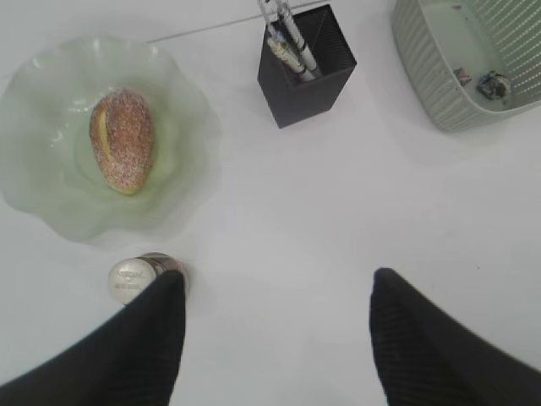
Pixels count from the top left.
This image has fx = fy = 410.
Operator: Where is the pen holder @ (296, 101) relative to my fingertips, in my own frame?
Robot: 0.022m right, 0.002m up and 0.343m forward
Operator: To get my fingers lined up with the bread, which way and how far do I move sideways?
Robot: 0.156m left
Operator: Forward distance along the tool axis, fingertips to the bread?
Robot: Around 0.318m
